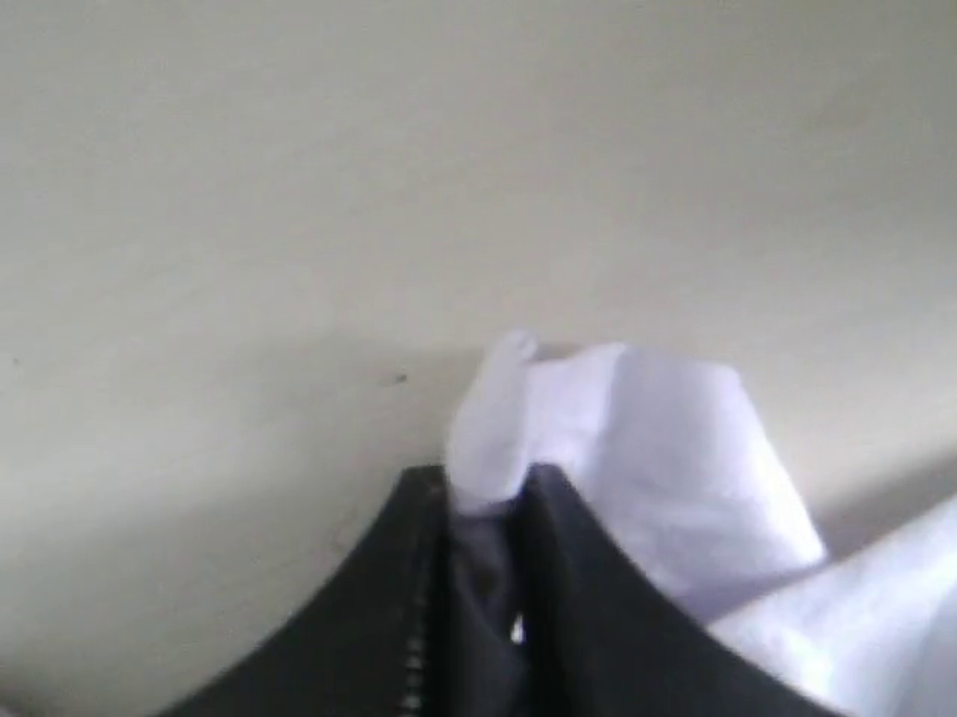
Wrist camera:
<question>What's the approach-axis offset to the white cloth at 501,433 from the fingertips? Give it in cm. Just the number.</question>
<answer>1.2</answer>
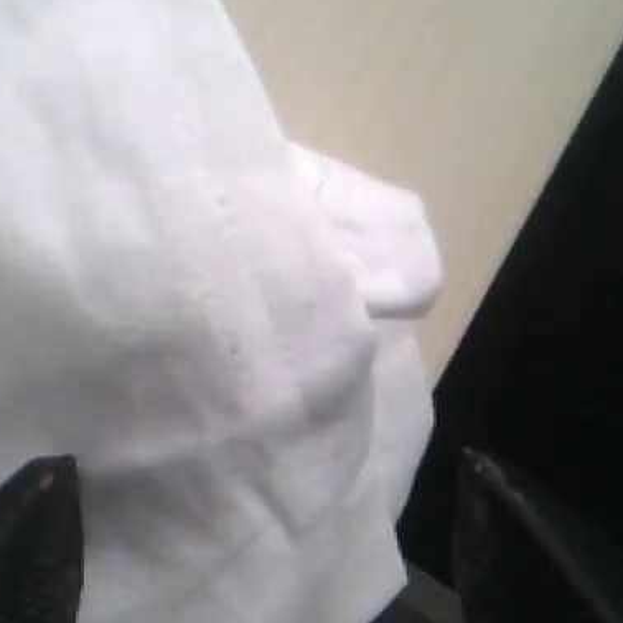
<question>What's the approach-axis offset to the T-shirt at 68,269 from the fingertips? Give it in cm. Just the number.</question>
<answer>2.0</answer>
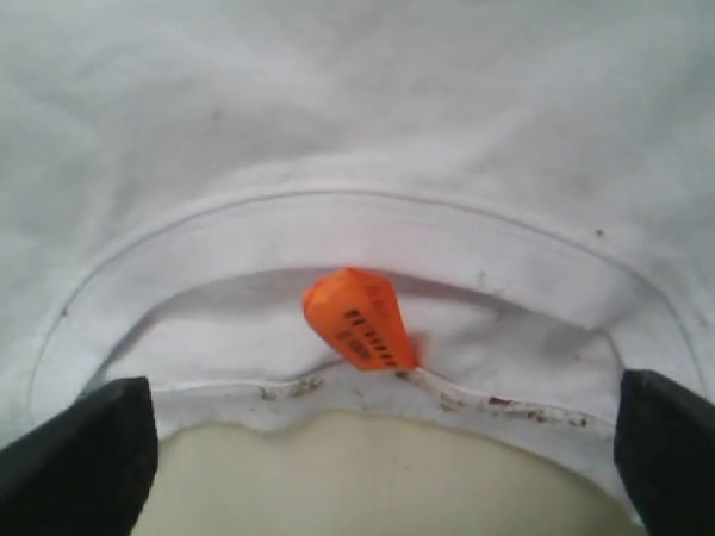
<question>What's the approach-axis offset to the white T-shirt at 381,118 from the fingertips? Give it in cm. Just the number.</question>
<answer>4.3</answer>
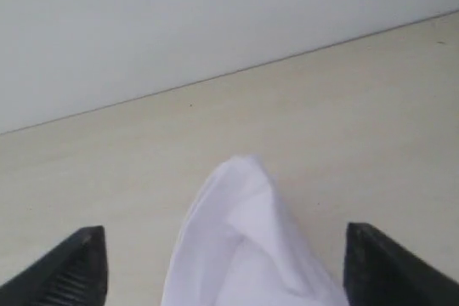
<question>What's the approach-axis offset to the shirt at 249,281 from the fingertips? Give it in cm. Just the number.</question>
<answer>9.3</answer>
